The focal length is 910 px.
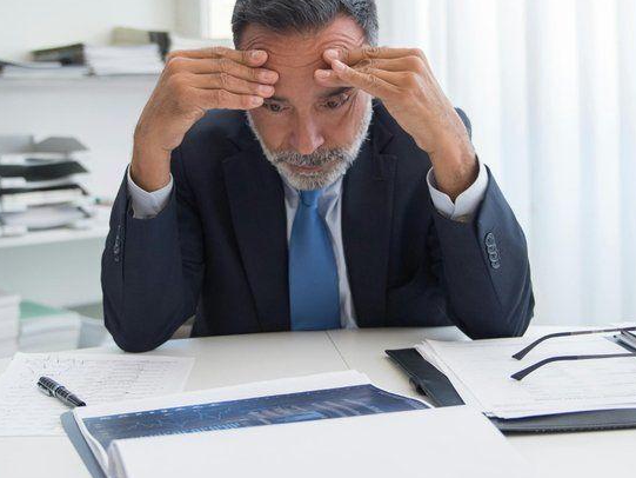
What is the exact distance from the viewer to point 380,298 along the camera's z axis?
164 centimetres

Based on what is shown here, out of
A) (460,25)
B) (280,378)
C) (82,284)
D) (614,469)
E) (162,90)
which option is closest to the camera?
(614,469)

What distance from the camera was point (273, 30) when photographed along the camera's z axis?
153 centimetres

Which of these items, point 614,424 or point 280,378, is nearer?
point 614,424

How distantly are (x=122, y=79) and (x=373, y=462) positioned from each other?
208 centimetres

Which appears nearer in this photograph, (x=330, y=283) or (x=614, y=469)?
(x=614, y=469)

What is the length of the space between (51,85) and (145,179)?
4.67ft

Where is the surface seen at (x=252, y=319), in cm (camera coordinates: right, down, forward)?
(-12, 15, 166)

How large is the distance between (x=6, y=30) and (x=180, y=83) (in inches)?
59.2

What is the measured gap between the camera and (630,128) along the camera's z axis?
2.16 meters

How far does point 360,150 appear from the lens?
1.68 m

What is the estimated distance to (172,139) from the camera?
151 centimetres

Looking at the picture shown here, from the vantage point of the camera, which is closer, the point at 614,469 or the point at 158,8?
the point at 614,469

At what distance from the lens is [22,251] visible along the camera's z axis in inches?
113

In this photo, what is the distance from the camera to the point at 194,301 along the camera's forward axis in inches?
64.5

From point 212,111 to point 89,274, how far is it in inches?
53.5

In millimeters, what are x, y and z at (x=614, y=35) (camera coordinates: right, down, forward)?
(710, -487, 2185)

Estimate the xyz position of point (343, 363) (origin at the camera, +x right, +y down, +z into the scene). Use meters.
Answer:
(0.04, 0.18, 1.32)

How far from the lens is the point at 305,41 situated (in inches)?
59.4

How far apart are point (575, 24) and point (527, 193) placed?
454mm

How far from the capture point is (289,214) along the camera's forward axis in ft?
5.47

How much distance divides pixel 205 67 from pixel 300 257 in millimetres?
378

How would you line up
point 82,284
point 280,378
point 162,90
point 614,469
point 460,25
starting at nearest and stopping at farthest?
point 614,469, point 280,378, point 162,90, point 460,25, point 82,284
